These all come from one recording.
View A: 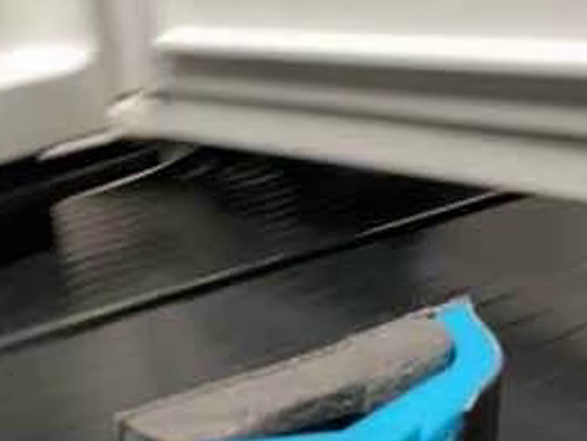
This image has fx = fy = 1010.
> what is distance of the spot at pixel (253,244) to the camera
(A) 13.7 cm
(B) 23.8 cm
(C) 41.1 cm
C
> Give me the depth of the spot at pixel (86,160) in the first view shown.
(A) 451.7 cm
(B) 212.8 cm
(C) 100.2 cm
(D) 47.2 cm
D
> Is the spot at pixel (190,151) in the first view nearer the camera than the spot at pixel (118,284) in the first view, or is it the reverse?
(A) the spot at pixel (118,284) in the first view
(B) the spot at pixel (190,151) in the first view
A
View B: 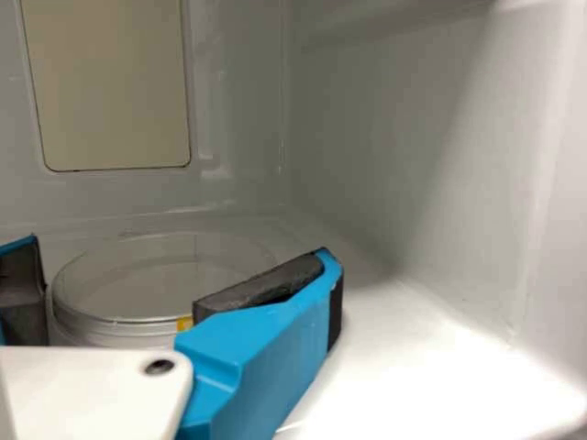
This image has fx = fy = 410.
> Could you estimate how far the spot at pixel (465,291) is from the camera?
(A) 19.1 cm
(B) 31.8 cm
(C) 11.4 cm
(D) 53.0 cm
A
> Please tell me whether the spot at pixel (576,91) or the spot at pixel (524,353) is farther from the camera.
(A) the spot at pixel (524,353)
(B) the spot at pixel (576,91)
A
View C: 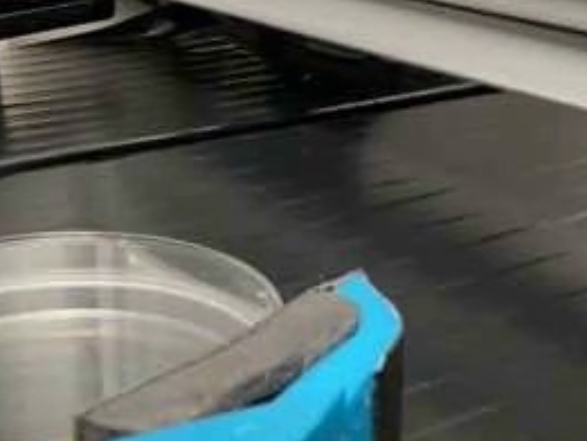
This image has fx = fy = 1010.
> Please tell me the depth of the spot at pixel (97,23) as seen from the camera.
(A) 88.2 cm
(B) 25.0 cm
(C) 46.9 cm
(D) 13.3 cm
C
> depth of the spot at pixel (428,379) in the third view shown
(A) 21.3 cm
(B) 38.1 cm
A
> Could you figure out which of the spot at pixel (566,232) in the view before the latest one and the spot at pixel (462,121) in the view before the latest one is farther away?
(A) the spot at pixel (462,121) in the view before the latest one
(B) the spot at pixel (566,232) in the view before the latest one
A
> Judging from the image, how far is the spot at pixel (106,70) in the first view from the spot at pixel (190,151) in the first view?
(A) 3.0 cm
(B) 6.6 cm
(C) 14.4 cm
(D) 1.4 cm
B
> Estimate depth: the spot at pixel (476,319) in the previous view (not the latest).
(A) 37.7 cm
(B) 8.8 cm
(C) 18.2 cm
C
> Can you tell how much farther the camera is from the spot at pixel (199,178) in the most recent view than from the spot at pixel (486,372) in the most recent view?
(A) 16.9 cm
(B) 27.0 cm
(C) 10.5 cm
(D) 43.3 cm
C
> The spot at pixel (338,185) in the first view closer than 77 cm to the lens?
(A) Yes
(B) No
A
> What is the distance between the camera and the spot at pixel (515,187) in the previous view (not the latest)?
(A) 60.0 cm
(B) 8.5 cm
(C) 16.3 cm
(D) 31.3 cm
C
